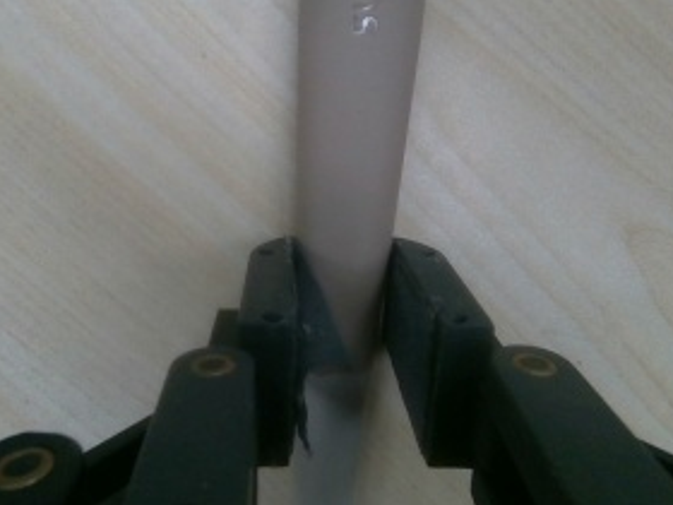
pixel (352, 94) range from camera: 9 centimetres
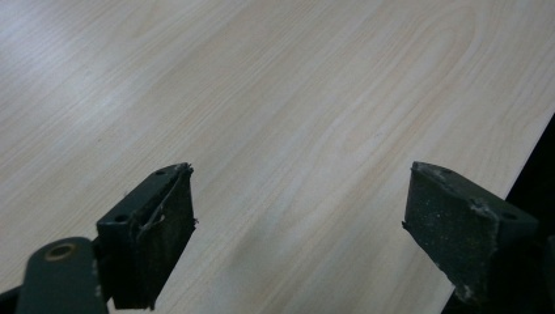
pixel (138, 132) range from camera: 16 centimetres
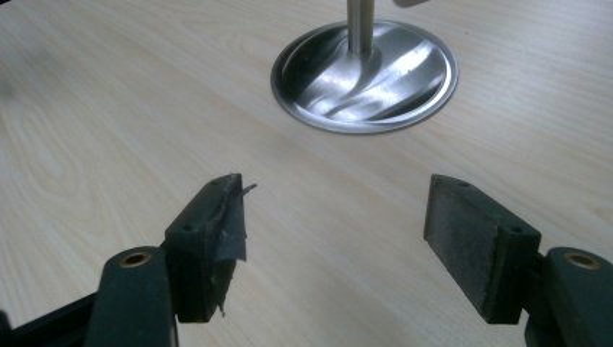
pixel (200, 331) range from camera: 16 centimetres
